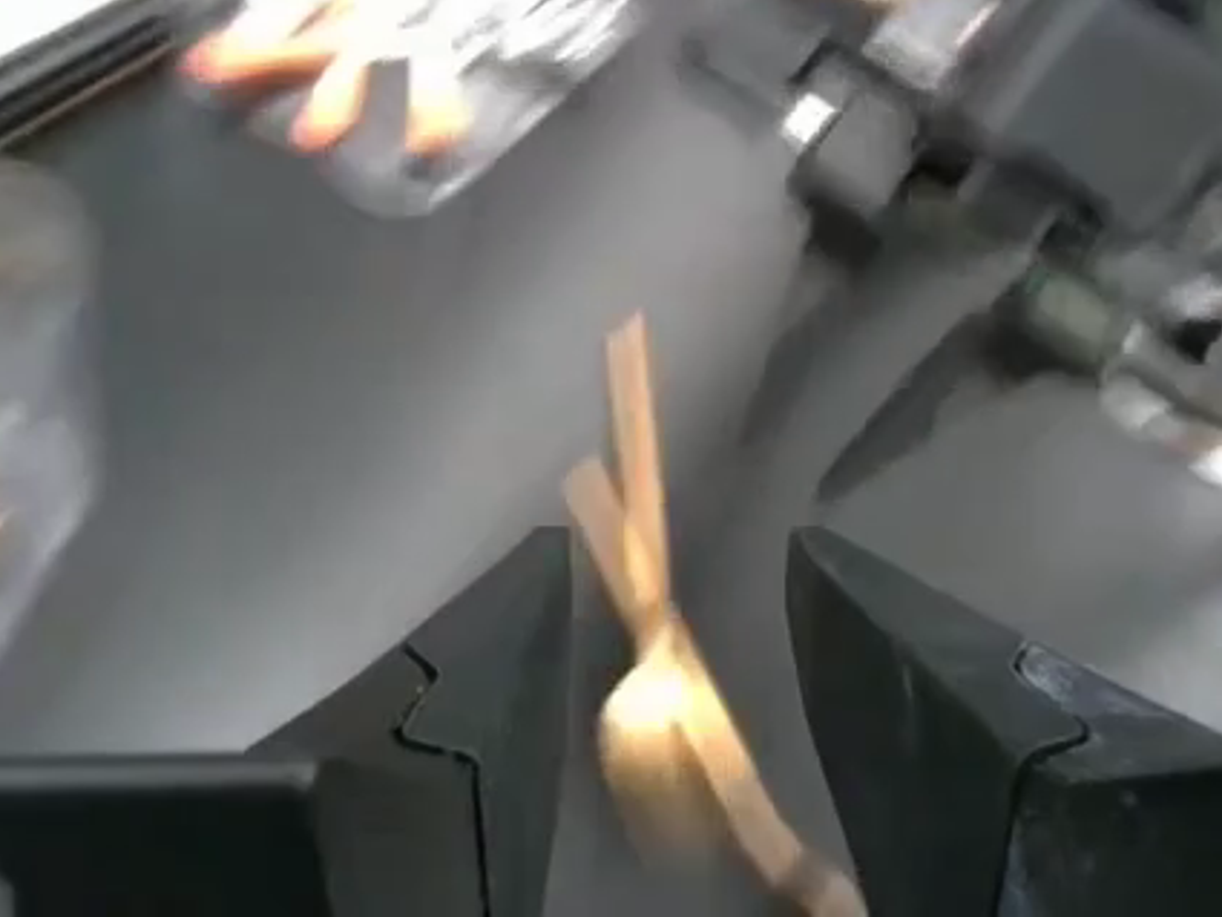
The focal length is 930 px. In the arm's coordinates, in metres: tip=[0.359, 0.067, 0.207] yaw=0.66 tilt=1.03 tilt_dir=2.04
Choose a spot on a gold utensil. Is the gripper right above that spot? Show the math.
Gold utensil: at (682, 774)
Where the gripper would land: (421, 893)
Offset right in the picture ≈ 0.081 m
Offset up in the picture ≈ 0.039 m
Picture right, in the arm's axes = (cos(yaw), sin(yaw)) = (cos(0.66), sin(0.66)) = (0.790, 0.613)
Picture up, in the arm's axes = (-sin(yaw), cos(yaw)) = (-0.613, 0.790)
Move = offset right × picture right + offset up × picture up = 0.081 × (0.790, 0.613) + 0.039 × (-0.613, 0.790) = (0.040, 0.080) m
Target = tip + move = (0.359, 0.067) + (0.040, 0.080) = (0.399, 0.147) m
Distance to move = √(0.040² + 0.080²) = 0.089 m
Lined up (within 0.02 m)? 0.089 ≥ 0.02, so no
